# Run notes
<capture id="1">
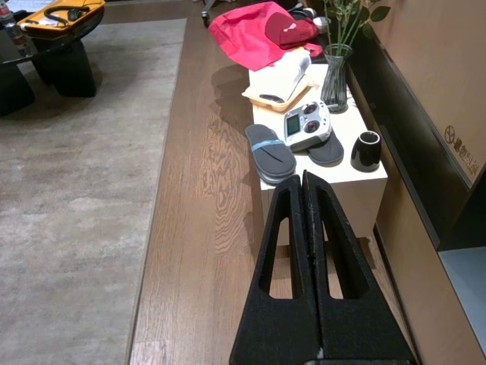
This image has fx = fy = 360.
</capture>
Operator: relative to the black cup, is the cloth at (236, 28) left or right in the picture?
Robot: left
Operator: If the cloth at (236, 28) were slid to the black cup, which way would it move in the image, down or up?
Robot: down
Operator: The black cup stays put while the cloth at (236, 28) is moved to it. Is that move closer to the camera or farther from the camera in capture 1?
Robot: closer
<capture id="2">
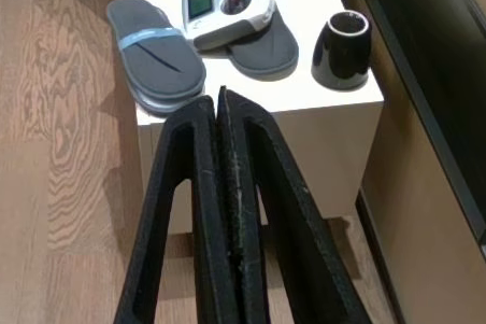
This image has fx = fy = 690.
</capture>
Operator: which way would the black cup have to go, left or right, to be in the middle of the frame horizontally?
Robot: left
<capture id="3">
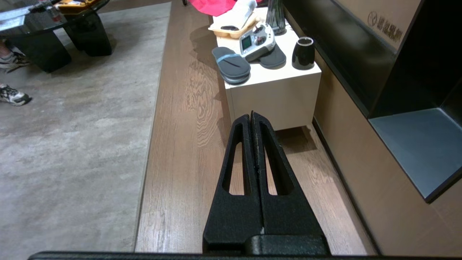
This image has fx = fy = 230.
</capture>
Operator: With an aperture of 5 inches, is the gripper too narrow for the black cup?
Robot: no
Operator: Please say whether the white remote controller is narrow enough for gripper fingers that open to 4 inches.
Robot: no
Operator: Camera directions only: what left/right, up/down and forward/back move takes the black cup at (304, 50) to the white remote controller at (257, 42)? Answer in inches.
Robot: 6.7 to the left; 2.4 up; 3.5 forward
